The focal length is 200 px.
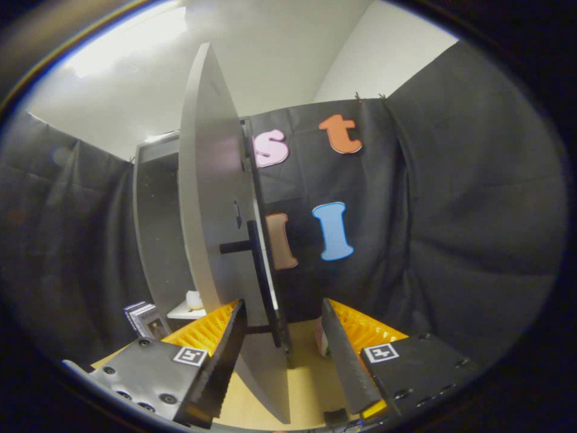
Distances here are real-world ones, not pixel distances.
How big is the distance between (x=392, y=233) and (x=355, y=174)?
35.4cm

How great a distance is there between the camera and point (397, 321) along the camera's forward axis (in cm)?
76.2

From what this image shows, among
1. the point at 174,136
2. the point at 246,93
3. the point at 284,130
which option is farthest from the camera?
the point at 246,93

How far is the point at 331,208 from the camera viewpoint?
882 mm

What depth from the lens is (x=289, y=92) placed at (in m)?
1.74

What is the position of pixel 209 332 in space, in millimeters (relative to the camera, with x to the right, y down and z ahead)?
(-47, 79, 91)

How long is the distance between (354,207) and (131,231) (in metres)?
1.31

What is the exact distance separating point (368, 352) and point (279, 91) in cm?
230.0

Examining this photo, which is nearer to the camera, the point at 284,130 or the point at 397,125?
the point at 397,125

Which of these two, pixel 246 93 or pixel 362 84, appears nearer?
pixel 362 84

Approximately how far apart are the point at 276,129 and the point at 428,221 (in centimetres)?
89.7

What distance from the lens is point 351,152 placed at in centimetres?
85.6

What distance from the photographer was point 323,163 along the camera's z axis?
89.7 centimetres

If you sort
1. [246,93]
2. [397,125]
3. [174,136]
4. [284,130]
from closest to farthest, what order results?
1. [174,136]
2. [397,125]
3. [284,130]
4. [246,93]

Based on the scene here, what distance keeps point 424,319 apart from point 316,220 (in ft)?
2.60

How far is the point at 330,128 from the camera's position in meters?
0.89

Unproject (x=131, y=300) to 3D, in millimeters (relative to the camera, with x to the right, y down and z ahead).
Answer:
(-919, 552, 763)

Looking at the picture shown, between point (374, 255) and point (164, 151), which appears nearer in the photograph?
point (164, 151)

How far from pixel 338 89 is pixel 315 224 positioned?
4.426ft

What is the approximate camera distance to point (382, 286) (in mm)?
808

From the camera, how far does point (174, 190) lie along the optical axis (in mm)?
666

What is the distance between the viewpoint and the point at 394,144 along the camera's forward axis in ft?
2.50

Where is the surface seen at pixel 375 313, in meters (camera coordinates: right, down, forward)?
(0.456, 0.569, 0.835)
